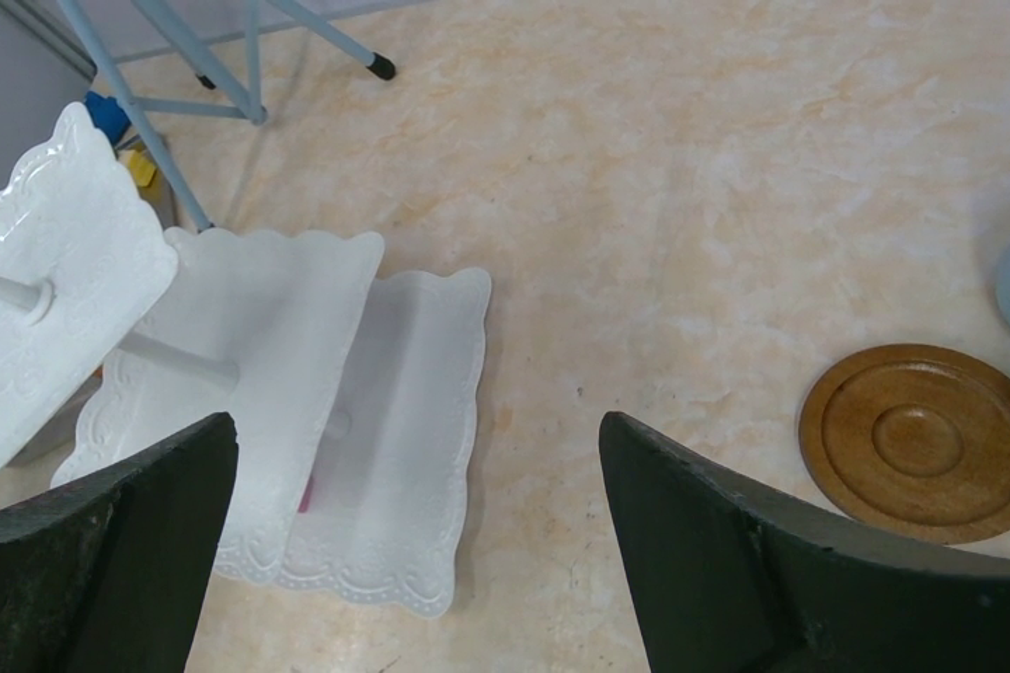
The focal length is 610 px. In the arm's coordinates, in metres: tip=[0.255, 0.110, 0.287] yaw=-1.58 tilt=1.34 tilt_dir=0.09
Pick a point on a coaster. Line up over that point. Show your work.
Coaster: at (915, 414)
Spot straight below the gripper: (596, 549)
Error right in the picture ≈ 0.183 m
Error up in the picture ≈ 0.062 m
Picture right, in the arm's axes = (cos(yaw), sin(yaw)) = (cos(-1.58), sin(-1.58)) = (-0.009, -1.000)
Picture up, in the arm's axes = (-sin(yaw), cos(yaw)) = (1.000, -0.009)
Move = error right × picture right + error up × picture up = 0.183 × (-0.009, -1.000) + 0.062 × (1.000, -0.009) = (0.060, -0.184) m
Target = tip + move = (0.255, 0.110) + (0.060, -0.184) = (0.315, -0.074) m
Distance to move = √(0.060² + (-0.184)²) = 0.194 m
Lined up before the move (within 0.02 m)? 0.194 ≥ 0.02, so no
